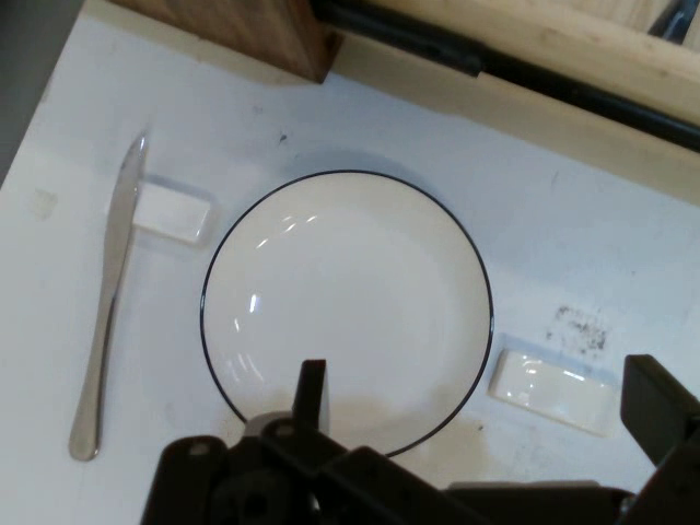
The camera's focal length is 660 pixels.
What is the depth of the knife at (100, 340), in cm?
45.5
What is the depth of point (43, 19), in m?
0.56
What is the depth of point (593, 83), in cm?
36.1
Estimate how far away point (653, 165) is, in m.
0.42
